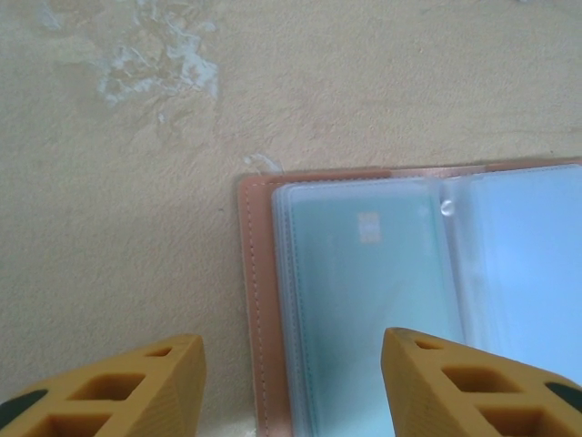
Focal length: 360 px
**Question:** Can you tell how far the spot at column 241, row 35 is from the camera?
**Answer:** 13.5 centimeters

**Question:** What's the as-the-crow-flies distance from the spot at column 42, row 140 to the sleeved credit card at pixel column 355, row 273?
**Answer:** 11.4 centimeters

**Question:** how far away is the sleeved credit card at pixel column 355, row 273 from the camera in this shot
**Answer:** 12.1 centimeters

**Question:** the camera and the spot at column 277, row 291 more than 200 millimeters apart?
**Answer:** no

